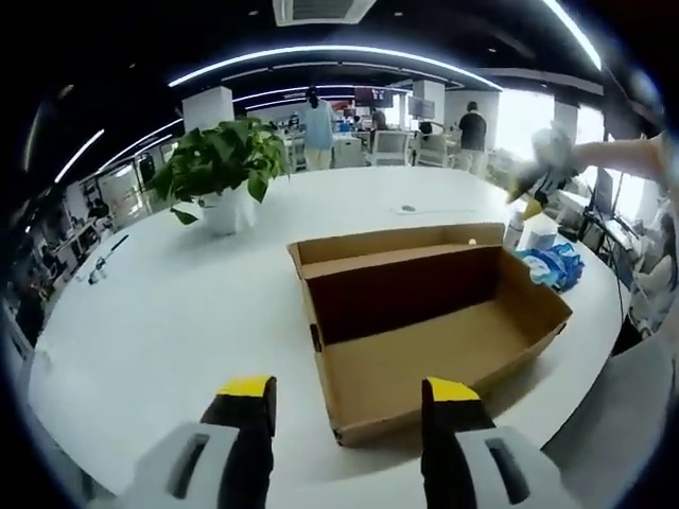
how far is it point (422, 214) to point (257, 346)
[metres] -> About 0.51 m
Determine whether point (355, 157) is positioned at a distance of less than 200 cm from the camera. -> No
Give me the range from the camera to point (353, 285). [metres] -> About 0.25 m
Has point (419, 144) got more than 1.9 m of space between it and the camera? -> Yes
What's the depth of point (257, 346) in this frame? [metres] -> About 0.27 m
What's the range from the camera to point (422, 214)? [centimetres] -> About 57 cm
